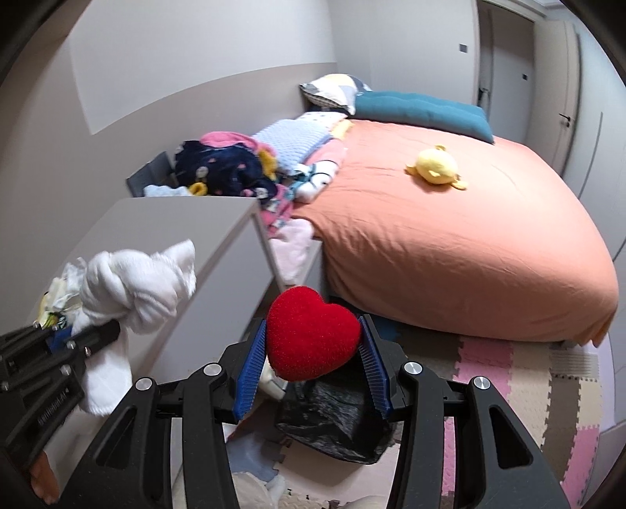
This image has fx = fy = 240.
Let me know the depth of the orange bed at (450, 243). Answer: I'd say 65.7 cm.
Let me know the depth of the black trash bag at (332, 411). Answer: I'd say 73.9 cm.
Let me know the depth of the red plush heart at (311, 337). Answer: I'd say 10.4 cm.
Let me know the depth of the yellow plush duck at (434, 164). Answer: I'd say 79.9 cm.
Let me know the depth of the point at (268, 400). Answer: I'd say 81.4 cm.
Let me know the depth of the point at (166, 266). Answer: I'd say 13.4 cm.
